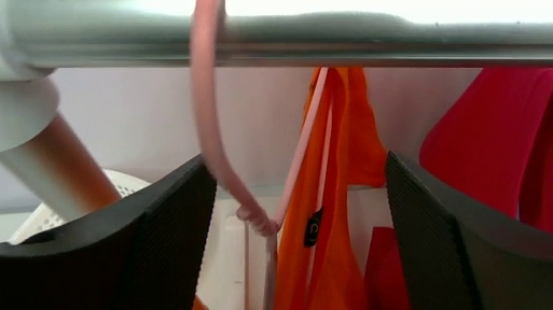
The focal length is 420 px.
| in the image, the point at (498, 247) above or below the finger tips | below |
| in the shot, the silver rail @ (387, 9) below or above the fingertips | above |
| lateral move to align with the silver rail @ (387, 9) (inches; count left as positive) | -0.6 |
